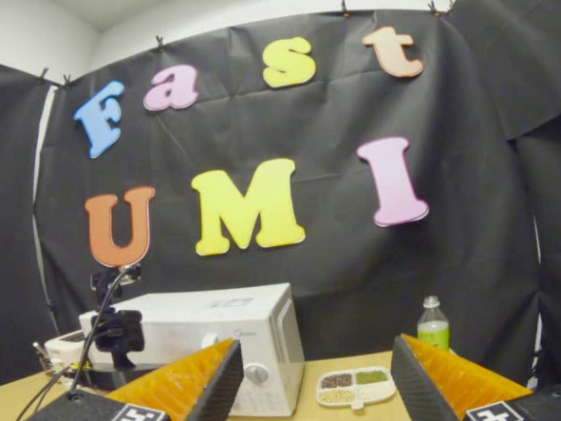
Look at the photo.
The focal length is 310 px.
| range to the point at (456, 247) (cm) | 78.7 |
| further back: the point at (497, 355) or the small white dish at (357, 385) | point at (497, 355) |
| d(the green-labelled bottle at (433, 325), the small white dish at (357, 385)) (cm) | 21.5 |
